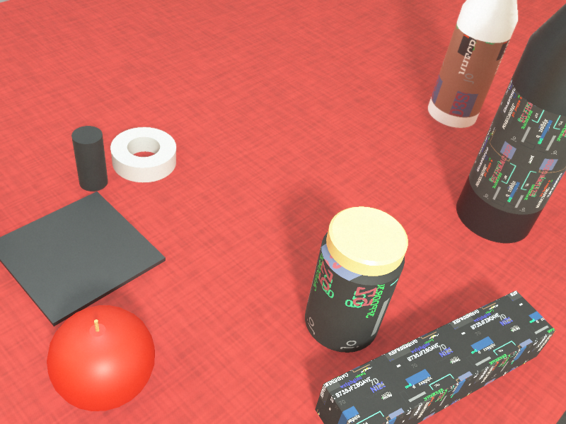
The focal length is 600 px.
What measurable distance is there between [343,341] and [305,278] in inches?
3.23

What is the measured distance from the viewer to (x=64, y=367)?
1.253 ft

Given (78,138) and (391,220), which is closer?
(391,220)

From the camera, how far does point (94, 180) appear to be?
56.3 centimetres

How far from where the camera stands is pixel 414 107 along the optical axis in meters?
0.74

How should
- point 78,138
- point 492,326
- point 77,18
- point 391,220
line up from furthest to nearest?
point 77,18
point 78,138
point 492,326
point 391,220

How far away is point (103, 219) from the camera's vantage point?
54.2 cm

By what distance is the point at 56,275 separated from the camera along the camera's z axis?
49.3cm

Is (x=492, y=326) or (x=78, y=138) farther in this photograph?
(x=78, y=138)

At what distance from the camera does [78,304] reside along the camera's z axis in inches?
18.71

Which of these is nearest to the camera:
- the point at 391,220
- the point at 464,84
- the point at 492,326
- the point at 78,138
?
the point at 391,220

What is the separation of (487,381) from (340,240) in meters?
0.17

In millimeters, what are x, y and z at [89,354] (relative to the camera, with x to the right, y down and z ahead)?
(-122, 90, 381)

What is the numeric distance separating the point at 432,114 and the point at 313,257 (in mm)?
285

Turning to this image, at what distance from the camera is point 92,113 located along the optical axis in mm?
656

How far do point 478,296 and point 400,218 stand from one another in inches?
4.22

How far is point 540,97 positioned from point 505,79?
354mm

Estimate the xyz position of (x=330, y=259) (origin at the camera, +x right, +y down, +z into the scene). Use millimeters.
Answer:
(33, 33, 421)

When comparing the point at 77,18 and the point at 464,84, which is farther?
the point at 77,18

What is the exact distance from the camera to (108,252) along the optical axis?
51.6 centimetres

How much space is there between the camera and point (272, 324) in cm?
48.9

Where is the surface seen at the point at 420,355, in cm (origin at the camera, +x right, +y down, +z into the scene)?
(10.0, 10.4, 43.7)

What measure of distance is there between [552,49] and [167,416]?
395 mm
